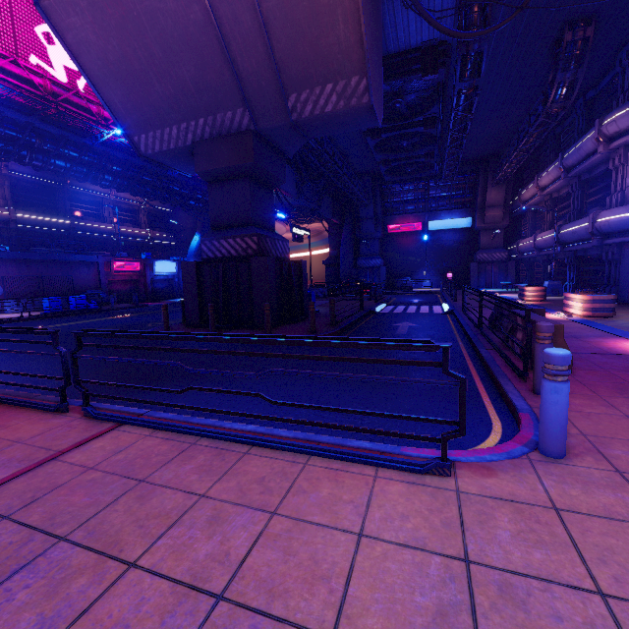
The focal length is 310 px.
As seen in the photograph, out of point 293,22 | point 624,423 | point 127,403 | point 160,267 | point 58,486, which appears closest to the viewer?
point 58,486

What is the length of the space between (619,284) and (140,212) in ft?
157

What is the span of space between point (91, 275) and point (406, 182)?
111 ft

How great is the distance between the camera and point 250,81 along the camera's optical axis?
10477 millimetres

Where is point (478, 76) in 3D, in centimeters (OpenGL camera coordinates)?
(750, 1092, -1441)

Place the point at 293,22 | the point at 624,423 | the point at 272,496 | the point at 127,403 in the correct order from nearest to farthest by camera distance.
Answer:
the point at 272,496 < the point at 624,423 < the point at 127,403 < the point at 293,22

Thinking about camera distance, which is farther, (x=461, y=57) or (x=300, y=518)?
(x=461, y=57)

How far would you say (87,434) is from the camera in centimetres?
397

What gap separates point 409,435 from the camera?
2.98 meters

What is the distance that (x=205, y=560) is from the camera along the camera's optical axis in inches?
83.5

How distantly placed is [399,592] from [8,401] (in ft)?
20.9

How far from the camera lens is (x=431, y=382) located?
2855 mm

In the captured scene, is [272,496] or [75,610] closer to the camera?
[75,610]

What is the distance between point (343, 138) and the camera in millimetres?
24828

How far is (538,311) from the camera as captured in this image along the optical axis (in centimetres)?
791

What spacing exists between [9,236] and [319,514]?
39.2m

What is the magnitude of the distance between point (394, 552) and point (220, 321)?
1099 centimetres

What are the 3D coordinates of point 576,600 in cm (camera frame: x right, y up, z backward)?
(149, -162, -178)

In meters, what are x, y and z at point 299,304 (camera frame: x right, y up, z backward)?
(-0.72, 0.49, -14.84)

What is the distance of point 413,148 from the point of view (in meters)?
24.9

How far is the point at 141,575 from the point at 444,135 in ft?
99.0

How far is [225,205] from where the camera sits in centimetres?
1295
